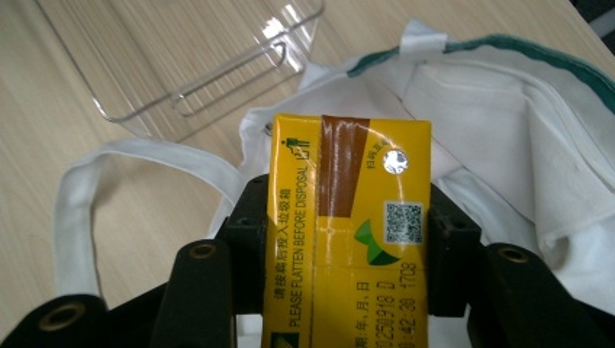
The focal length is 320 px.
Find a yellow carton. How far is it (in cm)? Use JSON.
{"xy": [348, 200], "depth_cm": 7.8}
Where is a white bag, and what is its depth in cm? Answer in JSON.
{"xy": [515, 102], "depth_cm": 18.8}
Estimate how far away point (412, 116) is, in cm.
24.3
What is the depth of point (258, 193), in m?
0.088
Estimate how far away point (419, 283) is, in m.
0.076
